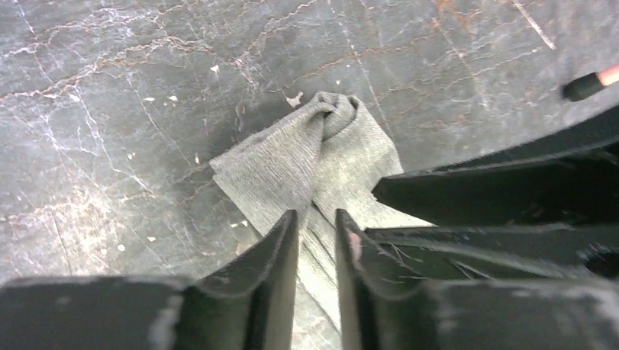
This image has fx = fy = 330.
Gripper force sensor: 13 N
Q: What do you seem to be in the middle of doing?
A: I seem to be handling or folding a piece of cloth.
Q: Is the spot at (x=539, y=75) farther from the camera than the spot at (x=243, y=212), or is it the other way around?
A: The spot at (x=539, y=75)
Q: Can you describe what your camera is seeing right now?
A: I see a grey cloth, partly folded, lying on a dark, scratched and cracked surface, with black gripper parts in front of it and a dark-tipped object near the upper right edge.
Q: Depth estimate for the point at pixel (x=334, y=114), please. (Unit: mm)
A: 169 millimeters
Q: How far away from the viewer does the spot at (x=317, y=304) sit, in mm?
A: 208 millimeters
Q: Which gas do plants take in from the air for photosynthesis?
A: Plants take in carbon dioxide for photosynthesis.
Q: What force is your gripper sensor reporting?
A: It's reporting 13 newtons.
